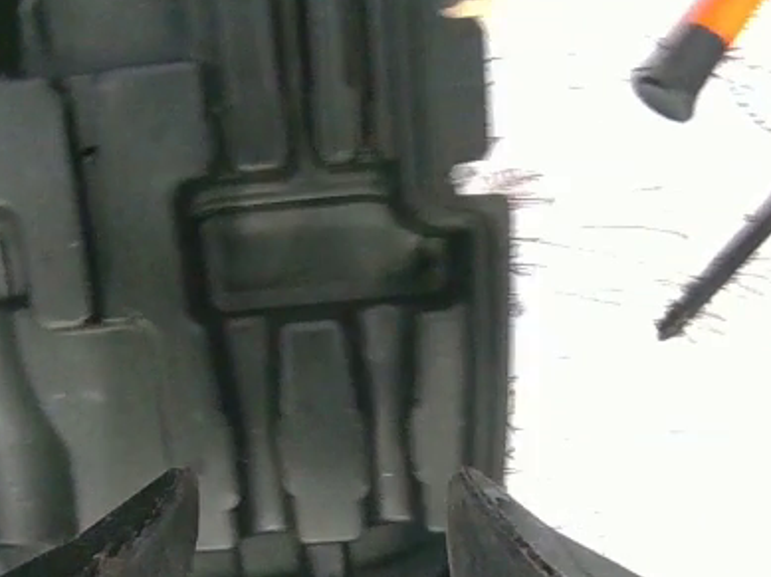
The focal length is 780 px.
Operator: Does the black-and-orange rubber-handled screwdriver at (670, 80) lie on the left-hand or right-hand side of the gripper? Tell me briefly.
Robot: The answer is right.
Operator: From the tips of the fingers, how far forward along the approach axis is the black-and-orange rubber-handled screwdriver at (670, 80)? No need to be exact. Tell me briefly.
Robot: Estimated 79 millimeters.
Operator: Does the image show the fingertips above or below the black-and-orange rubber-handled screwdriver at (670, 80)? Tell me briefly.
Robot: In the image, the fingertips are below the black-and-orange rubber-handled screwdriver at (670, 80).
